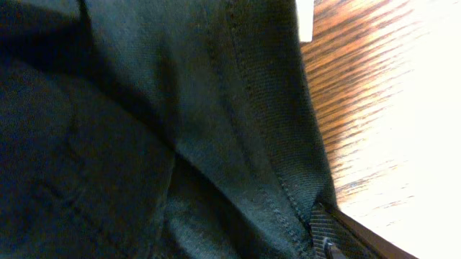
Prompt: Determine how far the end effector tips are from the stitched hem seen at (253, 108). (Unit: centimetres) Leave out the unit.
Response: 4.5

